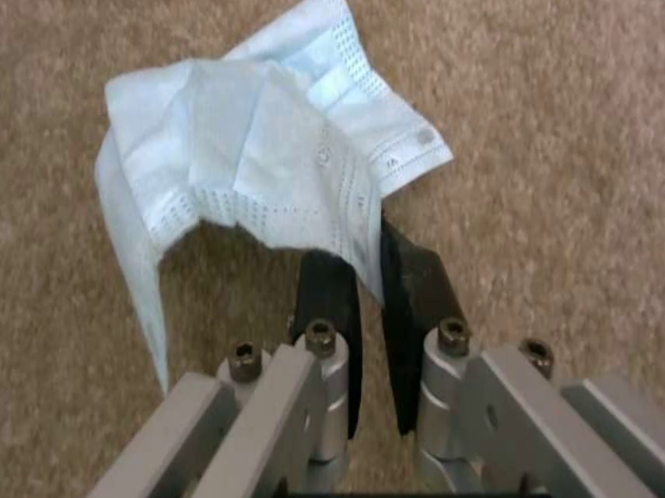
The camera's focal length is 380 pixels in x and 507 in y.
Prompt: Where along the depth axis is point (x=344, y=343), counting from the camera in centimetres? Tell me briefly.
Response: Depth: 9 cm.

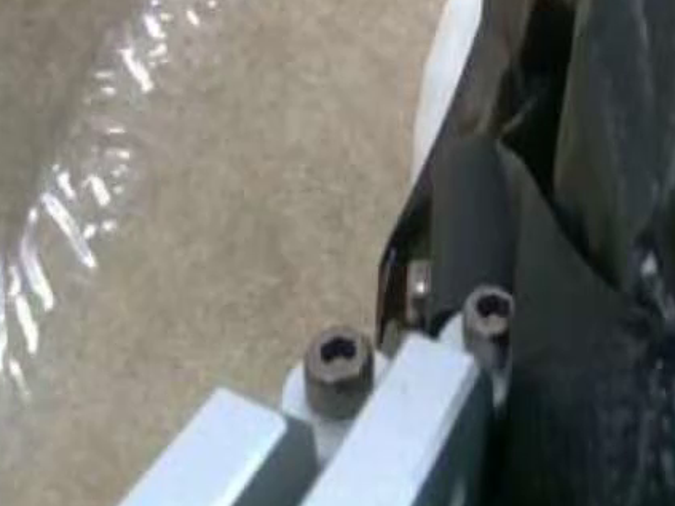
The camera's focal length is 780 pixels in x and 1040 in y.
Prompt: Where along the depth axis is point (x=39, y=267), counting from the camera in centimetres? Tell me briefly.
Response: Depth: 37 cm.

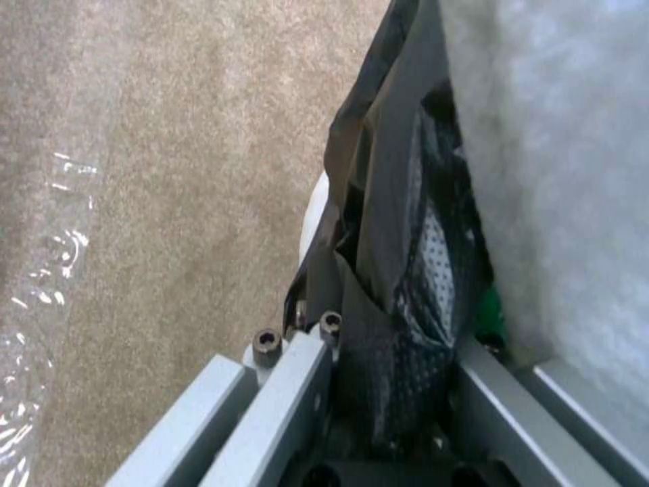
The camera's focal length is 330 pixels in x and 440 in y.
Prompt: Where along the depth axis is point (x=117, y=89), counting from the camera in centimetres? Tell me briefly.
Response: Depth: 38 cm.

